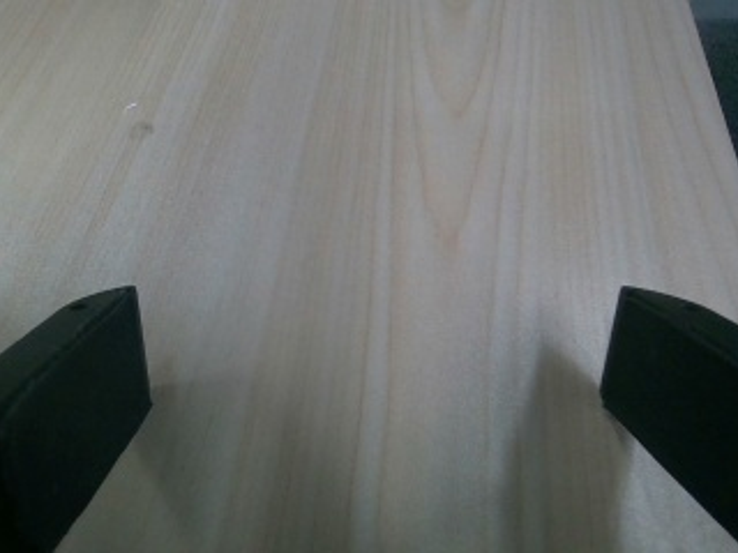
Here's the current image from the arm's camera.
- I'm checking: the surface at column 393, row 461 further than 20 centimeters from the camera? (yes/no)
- No.
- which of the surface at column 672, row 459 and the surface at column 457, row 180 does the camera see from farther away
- The surface at column 457, row 180.
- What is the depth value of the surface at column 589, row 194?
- Around 12.7 centimeters.
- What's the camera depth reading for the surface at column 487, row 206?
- Around 12.3 centimeters.
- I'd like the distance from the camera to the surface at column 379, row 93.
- Around 13.7 centimeters.
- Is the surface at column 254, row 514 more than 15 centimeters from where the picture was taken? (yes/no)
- No.
